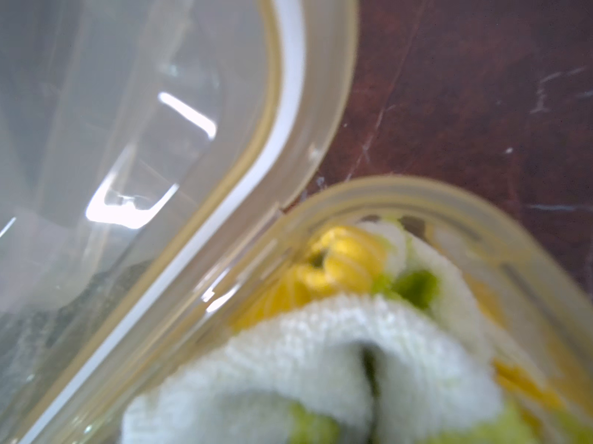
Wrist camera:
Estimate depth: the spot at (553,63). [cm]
7.6 cm.
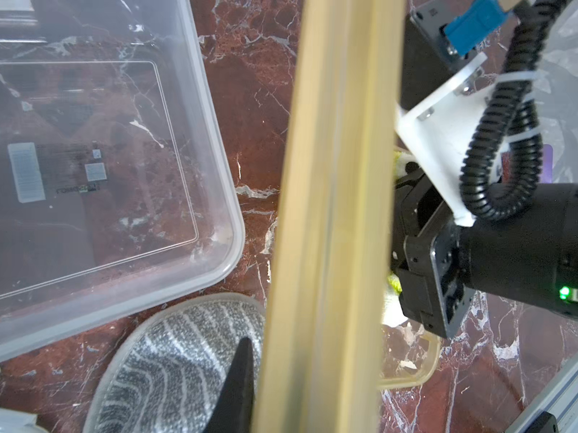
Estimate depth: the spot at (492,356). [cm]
34.0 cm.
